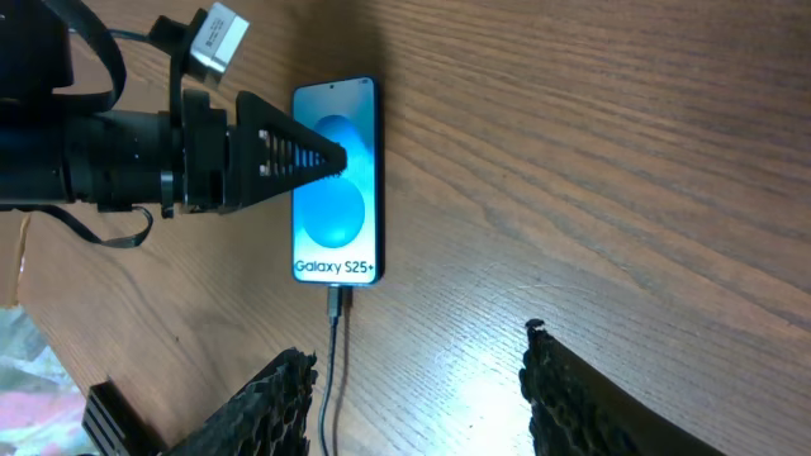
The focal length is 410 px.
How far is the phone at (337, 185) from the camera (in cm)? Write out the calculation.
Actual span ~ 15.7 cm
Endpoints: (337, 81), (337, 284)
Span in the image = 284 - 81 = 203 px
Distance from the camera = focal length * actual span / span in the image = 410 * 15.7 / 203 = 31.7 cm
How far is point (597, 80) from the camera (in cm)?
23.2
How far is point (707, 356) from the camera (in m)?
0.203
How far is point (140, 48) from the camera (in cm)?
50.7
